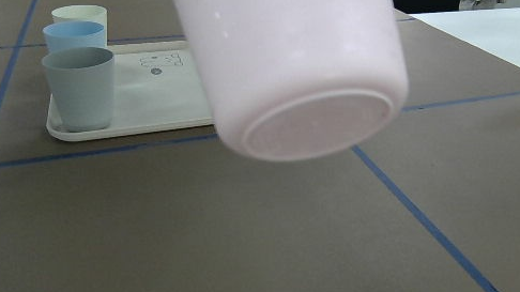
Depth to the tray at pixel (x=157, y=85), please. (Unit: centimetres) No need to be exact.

71 centimetres

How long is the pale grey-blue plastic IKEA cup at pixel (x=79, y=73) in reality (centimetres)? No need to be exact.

10 centimetres

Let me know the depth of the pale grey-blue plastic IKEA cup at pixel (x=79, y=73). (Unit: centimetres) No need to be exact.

54 centimetres

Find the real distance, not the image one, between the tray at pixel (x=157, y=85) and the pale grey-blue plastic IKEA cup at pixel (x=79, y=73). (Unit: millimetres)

176 millimetres

